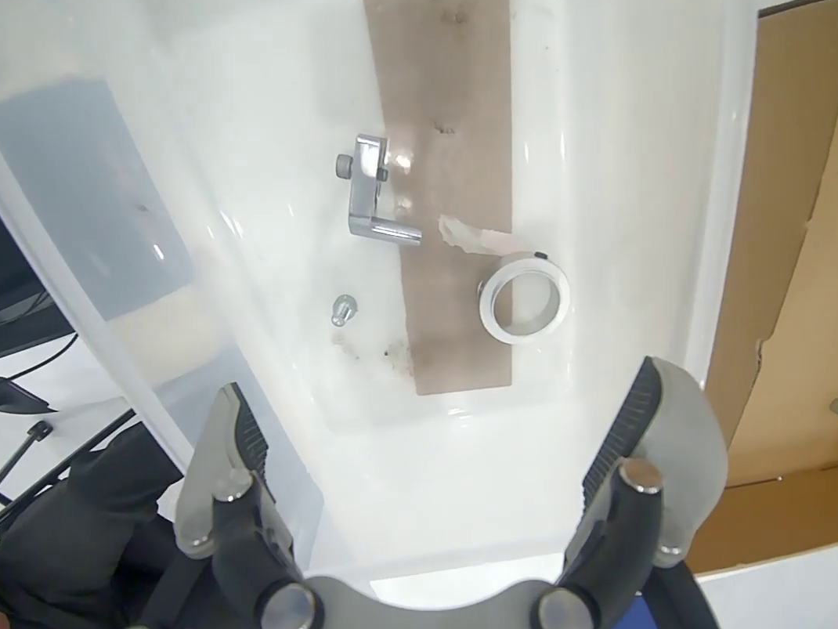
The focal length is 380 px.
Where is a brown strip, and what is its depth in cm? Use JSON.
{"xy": [449, 121], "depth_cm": 16.6}
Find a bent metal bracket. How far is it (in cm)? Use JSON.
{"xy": [370, 195], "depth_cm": 16.3}
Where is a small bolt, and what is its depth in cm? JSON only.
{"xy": [341, 306], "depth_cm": 20.4}
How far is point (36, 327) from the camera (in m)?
0.540
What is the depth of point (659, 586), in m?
0.077
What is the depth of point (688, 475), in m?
0.082
